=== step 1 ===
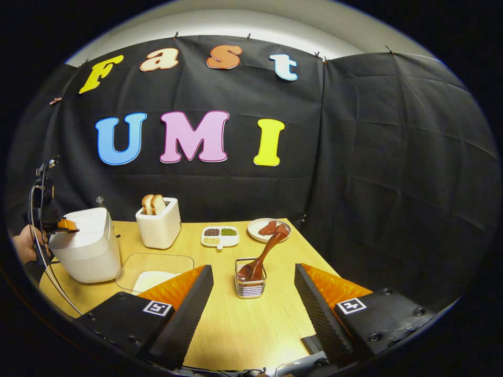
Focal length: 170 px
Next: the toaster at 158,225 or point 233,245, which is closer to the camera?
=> the toaster at 158,225
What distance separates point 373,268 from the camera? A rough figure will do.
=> 638 mm
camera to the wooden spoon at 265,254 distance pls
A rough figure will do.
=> 397 mm
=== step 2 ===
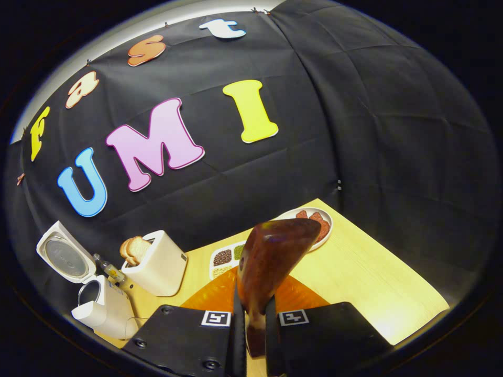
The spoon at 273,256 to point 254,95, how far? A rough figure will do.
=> 714 mm
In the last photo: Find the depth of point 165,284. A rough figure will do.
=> 358 mm
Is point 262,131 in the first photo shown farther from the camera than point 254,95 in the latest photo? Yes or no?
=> yes
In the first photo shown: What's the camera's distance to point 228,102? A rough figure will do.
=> 791 mm
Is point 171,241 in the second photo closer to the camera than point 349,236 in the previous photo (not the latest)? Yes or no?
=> yes
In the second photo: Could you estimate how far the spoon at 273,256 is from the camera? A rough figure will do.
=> 61 mm
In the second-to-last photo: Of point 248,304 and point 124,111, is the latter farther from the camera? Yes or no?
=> yes
